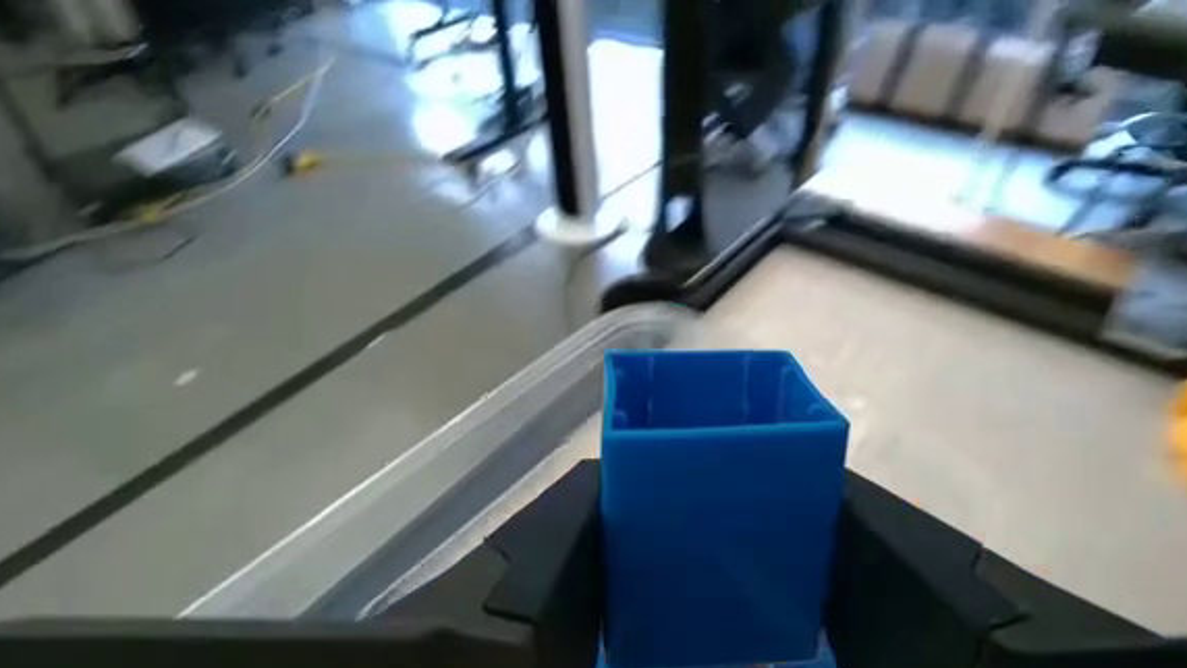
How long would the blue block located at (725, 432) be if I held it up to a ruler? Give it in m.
I'd guess 0.047 m.
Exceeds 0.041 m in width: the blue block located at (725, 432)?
No
